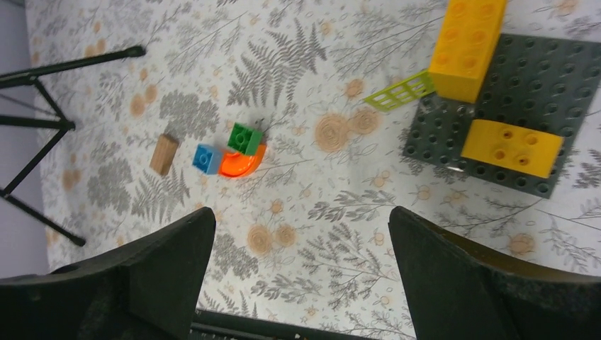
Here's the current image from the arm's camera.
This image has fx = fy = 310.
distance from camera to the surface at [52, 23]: 65.1 cm.
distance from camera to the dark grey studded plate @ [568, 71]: 24.4 cm.
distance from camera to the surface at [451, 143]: 28.7 cm.
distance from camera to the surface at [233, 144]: 37.9 cm.
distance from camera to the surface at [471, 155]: 25.0 cm.
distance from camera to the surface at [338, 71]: 34.9 cm.
